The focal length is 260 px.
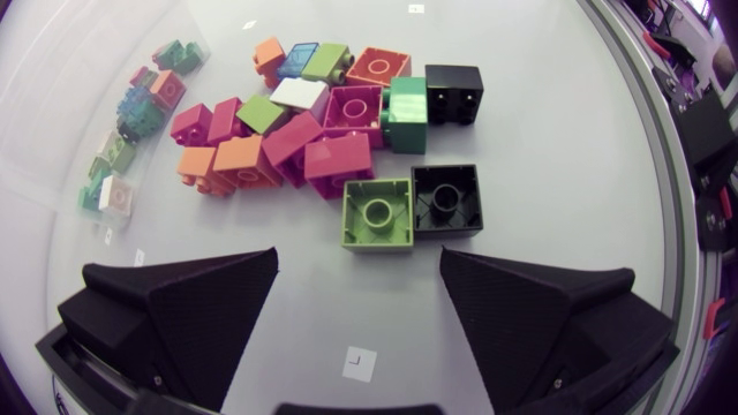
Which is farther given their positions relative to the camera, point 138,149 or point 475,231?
point 138,149

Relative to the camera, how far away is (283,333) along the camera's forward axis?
0.405ft

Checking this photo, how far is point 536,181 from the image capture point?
127 mm

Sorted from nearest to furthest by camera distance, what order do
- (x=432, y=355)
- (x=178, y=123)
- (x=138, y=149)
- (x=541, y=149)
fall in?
(x=432, y=355) < (x=541, y=149) < (x=178, y=123) < (x=138, y=149)

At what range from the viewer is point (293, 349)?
0.119 metres

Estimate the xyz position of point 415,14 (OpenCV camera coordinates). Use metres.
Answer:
(0.053, -0.162, 0.201)

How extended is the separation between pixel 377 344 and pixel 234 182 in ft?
0.411

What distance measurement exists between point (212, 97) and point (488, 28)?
10.28 inches

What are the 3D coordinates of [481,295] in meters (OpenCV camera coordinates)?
(0.040, 0.035, 0.073)

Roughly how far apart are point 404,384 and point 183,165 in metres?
0.181

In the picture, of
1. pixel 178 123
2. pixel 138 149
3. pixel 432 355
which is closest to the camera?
pixel 432 355

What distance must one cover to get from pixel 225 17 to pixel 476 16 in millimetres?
333

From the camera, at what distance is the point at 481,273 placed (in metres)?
0.074

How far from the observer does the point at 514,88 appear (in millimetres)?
152

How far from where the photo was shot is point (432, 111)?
0.143 meters

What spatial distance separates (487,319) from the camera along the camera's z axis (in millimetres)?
66

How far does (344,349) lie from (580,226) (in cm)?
15.0

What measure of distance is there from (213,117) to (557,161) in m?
0.224

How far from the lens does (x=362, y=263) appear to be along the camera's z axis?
131 mm

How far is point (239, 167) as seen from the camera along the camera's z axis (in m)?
0.131

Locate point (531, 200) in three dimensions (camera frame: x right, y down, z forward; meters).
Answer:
(0.097, 0.007, 0.124)

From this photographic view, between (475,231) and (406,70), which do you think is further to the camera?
(406,70)
